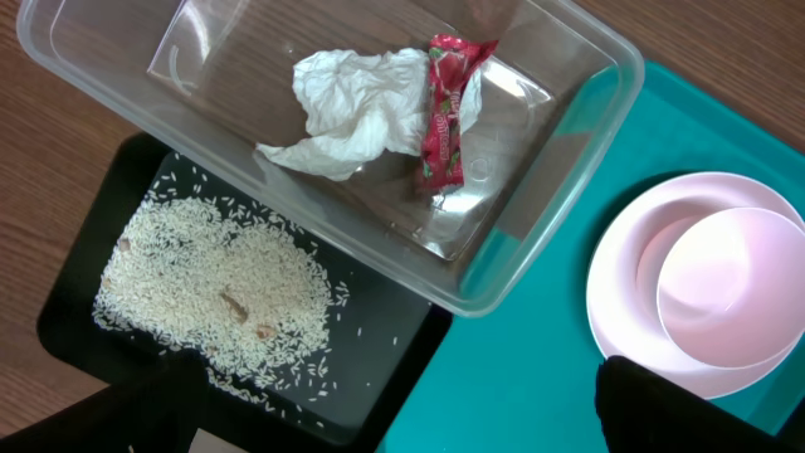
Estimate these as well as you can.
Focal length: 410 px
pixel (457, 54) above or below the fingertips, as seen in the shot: above
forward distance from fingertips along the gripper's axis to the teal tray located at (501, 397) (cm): 18.2
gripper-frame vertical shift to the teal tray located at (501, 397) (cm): down: 21.5
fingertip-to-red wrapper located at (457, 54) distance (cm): 26.3
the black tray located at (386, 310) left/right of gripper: left
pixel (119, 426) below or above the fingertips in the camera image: below
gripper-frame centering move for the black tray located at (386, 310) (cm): left: 1.5 / down: 14.0
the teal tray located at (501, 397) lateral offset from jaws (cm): right: 8.4
